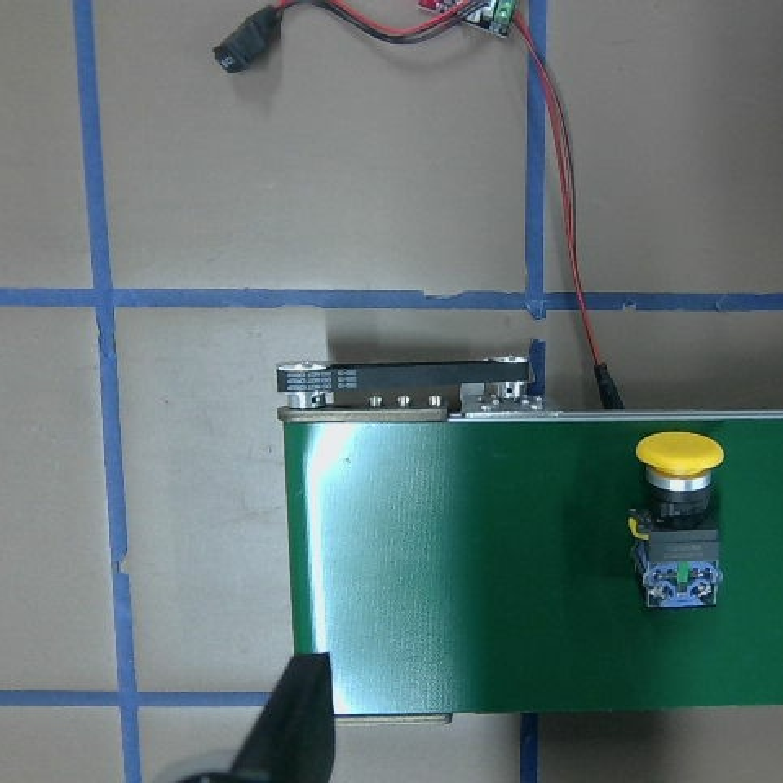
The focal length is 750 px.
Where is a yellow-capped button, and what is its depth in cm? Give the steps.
Position in the image: (681, 455)
Edge pixels: (637, 455), (723, 455)
Span in the image = 723 - 637 = 86 px
Real span ~ 3.9 cm
Depth = focal length * real span / span in the image = 750 * 3.9 / 86 = 34.0 cm
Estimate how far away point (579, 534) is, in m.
0.368
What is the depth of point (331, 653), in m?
0.373
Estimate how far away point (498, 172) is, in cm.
41.5
